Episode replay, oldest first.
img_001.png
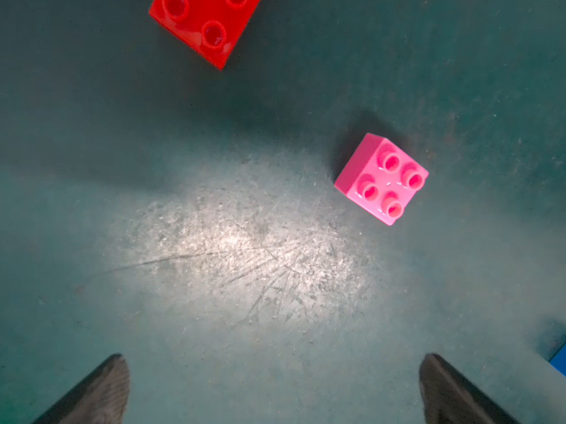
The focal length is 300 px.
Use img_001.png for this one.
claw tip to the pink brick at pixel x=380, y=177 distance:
0.096m.
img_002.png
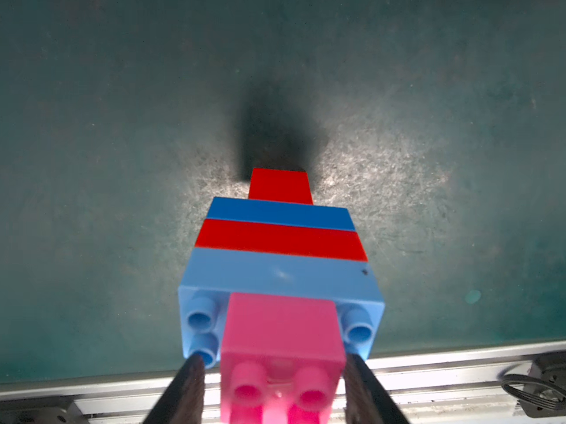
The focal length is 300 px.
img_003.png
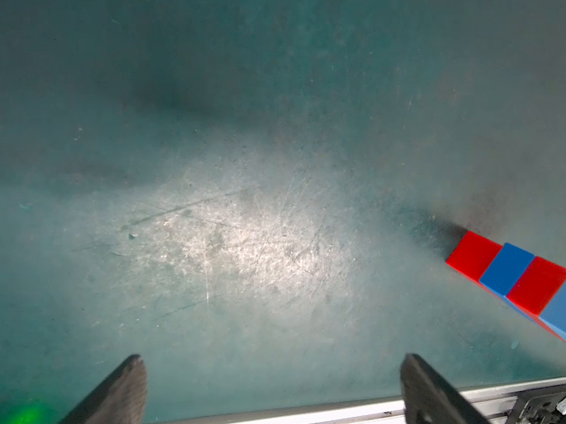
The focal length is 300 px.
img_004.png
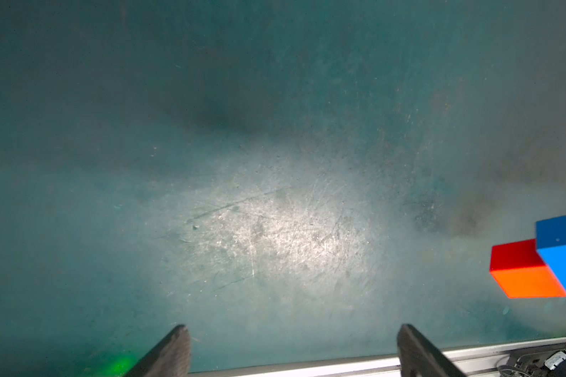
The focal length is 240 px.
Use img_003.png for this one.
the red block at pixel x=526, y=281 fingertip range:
0.180m.
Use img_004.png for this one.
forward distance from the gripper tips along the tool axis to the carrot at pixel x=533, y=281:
0.071m.
